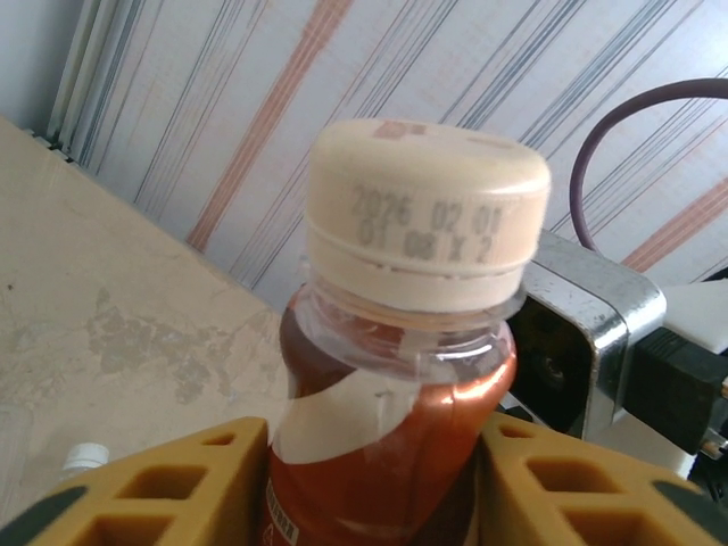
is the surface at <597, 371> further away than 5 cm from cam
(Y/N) Y
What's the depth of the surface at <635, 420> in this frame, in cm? 10.3 cm
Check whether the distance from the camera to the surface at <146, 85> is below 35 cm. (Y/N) N
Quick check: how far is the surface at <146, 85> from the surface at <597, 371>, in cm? 70.9 cm
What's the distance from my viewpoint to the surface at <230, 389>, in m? 0.534 m
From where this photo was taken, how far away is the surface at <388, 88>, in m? 0.571 m
